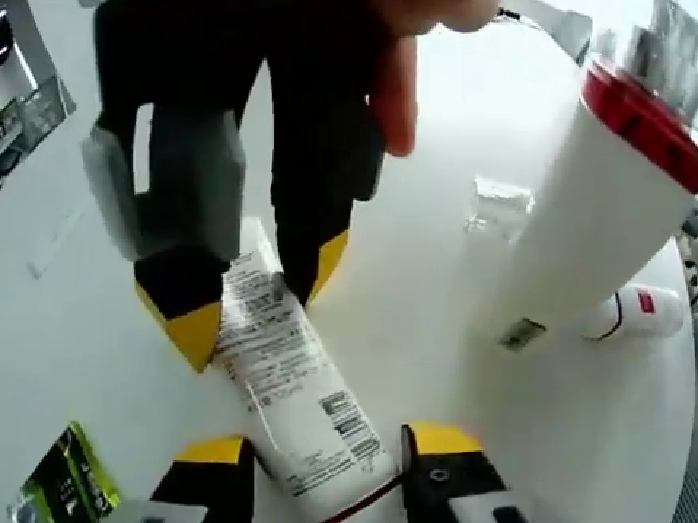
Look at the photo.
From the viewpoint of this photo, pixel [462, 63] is thirty-five centimetres away.
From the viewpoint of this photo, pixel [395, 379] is thirteen centimetres away.
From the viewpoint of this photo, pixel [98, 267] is eighteen centimetres away.
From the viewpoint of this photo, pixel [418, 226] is eighteen centimetres away.
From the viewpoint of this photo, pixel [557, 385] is twelve centimetres away.
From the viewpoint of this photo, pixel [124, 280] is seventeen centimetres away.
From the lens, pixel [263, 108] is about twenty-eight centimetres away.
